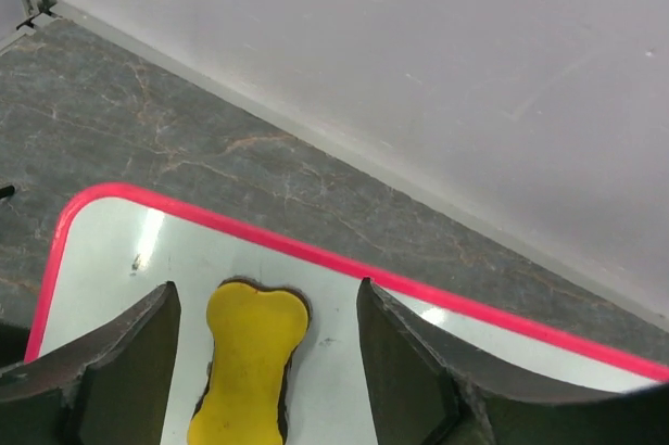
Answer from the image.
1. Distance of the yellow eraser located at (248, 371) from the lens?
171 millimeters.
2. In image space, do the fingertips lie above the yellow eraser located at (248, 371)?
Yes.
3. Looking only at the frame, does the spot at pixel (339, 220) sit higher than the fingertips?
Yes.
